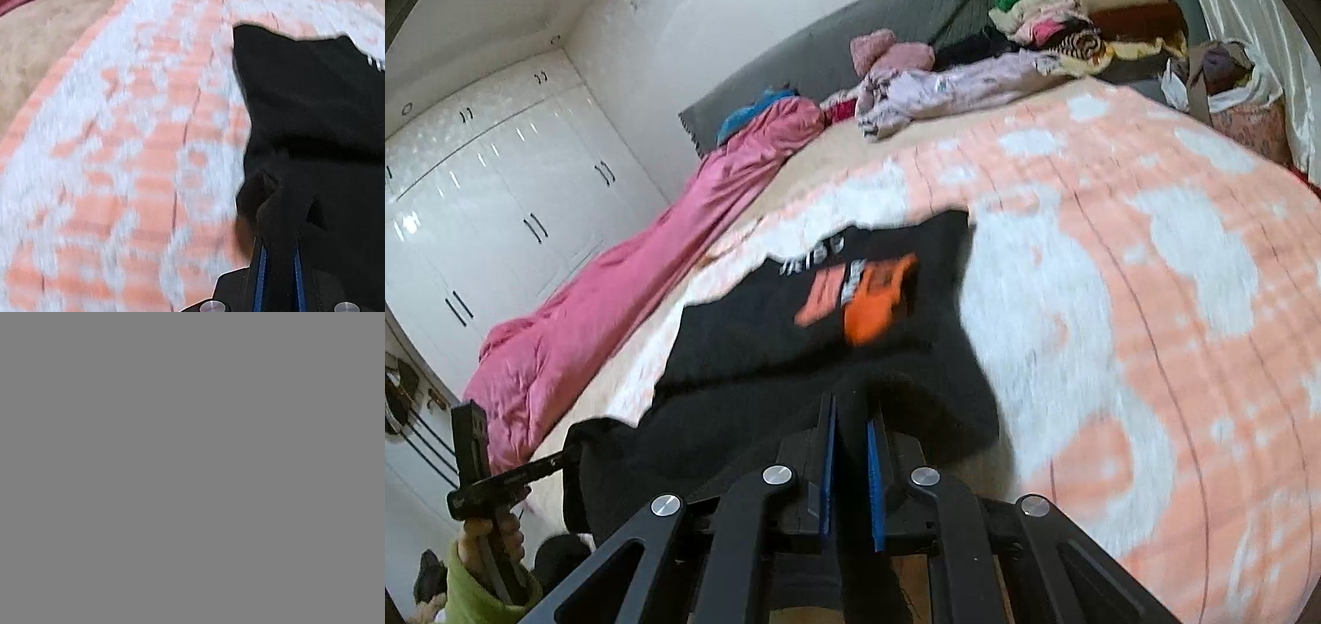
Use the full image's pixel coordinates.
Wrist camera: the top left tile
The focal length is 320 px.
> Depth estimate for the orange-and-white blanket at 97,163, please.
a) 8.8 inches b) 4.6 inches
a
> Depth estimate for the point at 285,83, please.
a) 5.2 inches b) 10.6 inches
b
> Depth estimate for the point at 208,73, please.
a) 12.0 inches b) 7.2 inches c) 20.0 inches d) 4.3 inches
a
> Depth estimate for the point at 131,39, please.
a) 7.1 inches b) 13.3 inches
b
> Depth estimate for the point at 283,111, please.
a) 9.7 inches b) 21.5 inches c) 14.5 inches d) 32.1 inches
a
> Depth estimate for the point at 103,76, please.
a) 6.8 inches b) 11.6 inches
b
